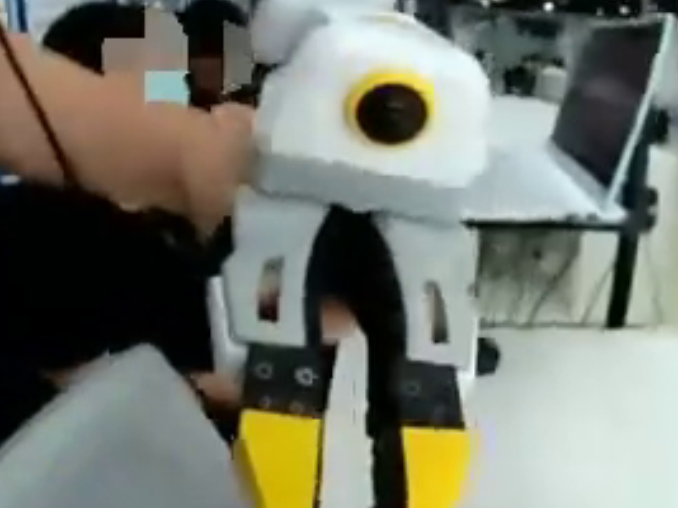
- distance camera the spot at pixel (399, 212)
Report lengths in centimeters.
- Around 17.7 centimeters.
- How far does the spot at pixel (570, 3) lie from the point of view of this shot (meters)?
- Maybe 4.806 meters.
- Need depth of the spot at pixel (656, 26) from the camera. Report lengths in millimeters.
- The spot at pixel (656, 26) sits about 484 millimeters away.
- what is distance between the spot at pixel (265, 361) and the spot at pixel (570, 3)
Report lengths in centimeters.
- Looks like 589.2 centimeters.
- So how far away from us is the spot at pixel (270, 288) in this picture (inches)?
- I'd say 6.5 inches.
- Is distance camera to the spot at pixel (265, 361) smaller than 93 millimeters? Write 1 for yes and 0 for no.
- 0
